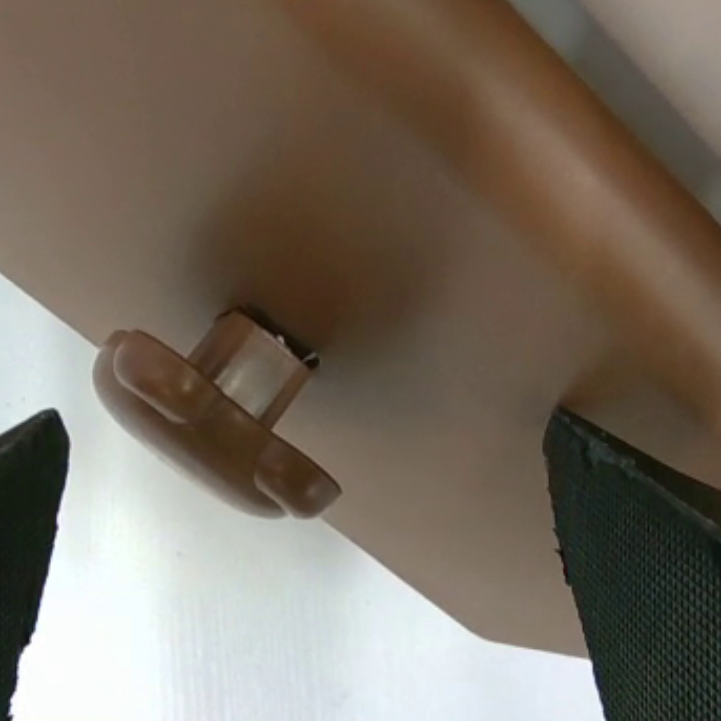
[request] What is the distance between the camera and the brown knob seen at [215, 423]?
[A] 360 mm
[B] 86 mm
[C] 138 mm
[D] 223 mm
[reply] C
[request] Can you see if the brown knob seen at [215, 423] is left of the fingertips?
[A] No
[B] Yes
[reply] B
